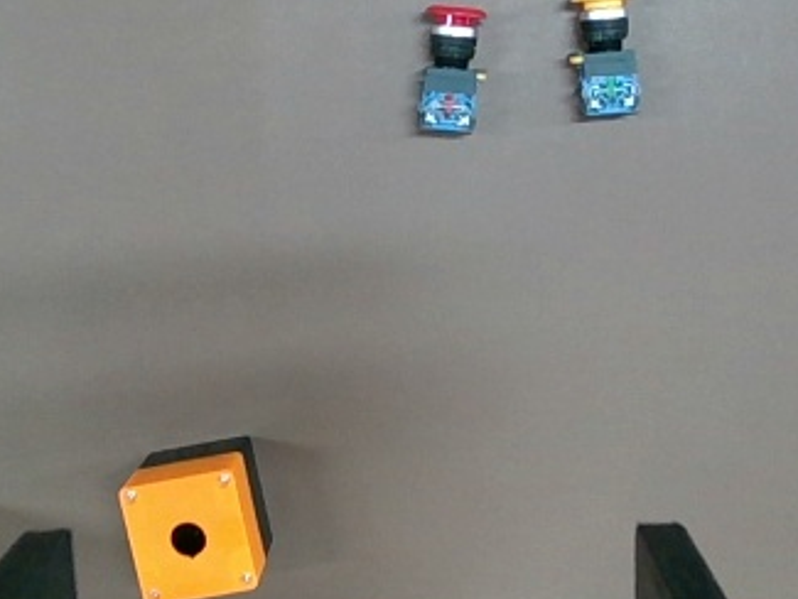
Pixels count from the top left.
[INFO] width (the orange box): 80 millimetres
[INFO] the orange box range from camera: 572 millimetres
